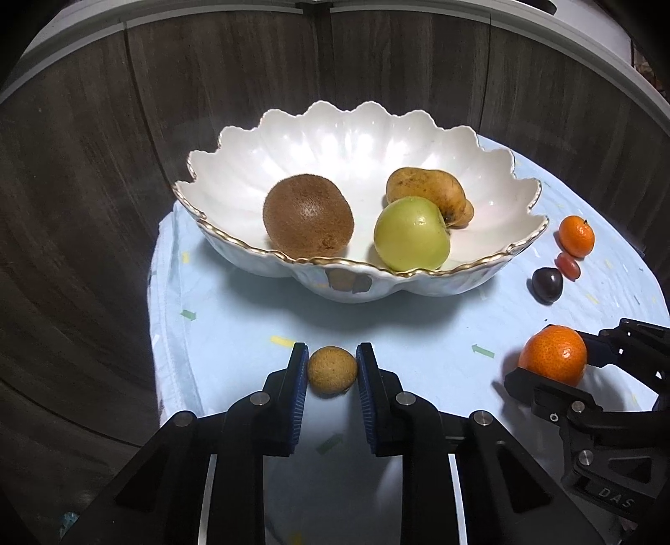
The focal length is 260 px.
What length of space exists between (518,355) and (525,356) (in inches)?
1.15

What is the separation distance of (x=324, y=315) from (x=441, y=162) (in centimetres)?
21.7

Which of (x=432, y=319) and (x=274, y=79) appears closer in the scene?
(x=432, y=319)

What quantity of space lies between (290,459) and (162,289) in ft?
0.485

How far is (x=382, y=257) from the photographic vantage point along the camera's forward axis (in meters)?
0.150

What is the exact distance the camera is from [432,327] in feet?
0.478

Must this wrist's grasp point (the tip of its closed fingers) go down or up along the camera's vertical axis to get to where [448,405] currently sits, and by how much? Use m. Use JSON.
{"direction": "down", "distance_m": 0.028}

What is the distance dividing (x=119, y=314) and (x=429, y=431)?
1.341 feet

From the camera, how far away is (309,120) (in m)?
0.255

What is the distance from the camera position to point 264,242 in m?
0.177

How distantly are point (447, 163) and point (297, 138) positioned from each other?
0.167 m

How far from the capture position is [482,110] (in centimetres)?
36.7

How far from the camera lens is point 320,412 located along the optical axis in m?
0.116

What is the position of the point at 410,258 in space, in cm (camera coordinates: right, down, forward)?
(4.4, -1.5, 13.8)

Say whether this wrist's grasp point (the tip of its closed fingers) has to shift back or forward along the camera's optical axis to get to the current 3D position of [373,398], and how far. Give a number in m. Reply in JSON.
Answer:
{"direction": "back", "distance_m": 0.050}

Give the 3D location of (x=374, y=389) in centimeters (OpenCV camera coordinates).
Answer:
(1.5, 3.7, 8.5)

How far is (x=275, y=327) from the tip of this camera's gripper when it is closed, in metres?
0.038

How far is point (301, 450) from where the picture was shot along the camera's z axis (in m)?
0.104

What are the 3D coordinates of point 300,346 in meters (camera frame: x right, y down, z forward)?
(-0.014, 0.029, 0.117)

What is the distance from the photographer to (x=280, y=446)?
0.065 meters

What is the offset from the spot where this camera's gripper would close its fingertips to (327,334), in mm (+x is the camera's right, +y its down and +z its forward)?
(-2, -7, 14)

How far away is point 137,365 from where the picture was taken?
33.3cm

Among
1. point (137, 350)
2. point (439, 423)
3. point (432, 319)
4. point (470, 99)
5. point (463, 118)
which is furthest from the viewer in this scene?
point (463, 118)

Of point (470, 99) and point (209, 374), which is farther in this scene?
point (470, 99)

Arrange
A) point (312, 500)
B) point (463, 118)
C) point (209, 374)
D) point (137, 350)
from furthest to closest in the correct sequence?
point (463, 118), point (137, 350), point (209, 374), point (312, 500)

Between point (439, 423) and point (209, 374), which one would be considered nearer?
point (439, 423)
